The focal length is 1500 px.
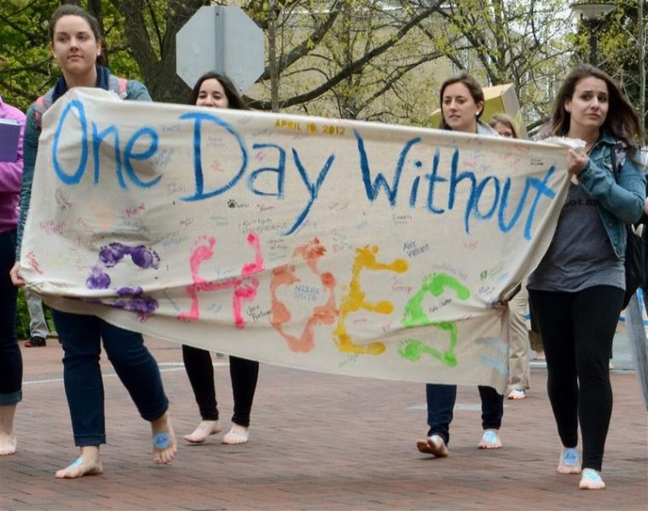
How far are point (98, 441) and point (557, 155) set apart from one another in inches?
94.3

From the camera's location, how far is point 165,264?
6.60 metres

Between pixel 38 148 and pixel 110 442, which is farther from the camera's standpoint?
pixel 110 442

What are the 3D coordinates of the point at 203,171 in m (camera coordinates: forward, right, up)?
(6.61, -0.53, 0.37)

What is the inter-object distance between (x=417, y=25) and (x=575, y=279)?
21197 millimetres

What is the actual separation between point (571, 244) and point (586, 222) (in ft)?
0.38

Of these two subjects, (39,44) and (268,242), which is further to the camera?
(39,44)

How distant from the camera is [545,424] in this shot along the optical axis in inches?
362

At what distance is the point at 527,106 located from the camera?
1199 inches

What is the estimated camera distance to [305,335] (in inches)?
260

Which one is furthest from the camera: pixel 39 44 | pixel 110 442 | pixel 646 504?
pixel 39 44

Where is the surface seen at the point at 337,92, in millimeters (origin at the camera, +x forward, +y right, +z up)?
(31719, 291, 3440)

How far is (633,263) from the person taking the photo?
264 inches

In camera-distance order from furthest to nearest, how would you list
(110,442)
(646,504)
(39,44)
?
(39,44) → (110,442) → (646,504)

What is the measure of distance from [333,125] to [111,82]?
1043 millimetres

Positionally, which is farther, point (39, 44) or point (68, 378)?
point (39, 44)

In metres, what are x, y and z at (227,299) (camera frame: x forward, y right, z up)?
(6.60, -0.43, -0.19)

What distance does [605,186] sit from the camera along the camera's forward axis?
6367 mm

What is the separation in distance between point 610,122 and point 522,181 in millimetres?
474

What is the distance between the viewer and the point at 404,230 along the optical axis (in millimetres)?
6684

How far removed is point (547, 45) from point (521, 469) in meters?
21.9

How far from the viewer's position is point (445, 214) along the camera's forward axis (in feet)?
22.1

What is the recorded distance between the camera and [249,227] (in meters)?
6.61
